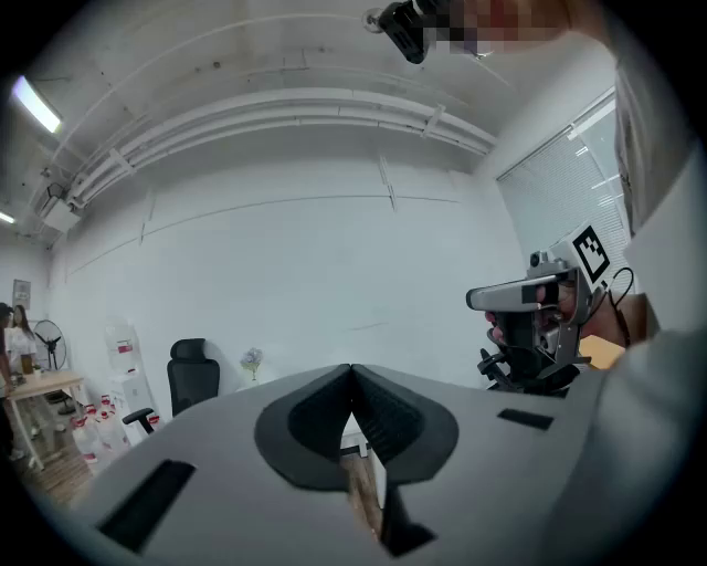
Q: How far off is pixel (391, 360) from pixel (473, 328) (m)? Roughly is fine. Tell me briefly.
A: Straight line: 0.9 m.
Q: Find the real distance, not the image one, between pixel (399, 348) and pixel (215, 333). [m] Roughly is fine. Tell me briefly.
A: Estimated: 1.4 m.
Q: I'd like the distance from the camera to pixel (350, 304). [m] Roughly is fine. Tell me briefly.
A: Depth: 1.2 m.
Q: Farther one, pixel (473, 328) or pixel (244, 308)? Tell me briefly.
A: That's pixel (473, 328).
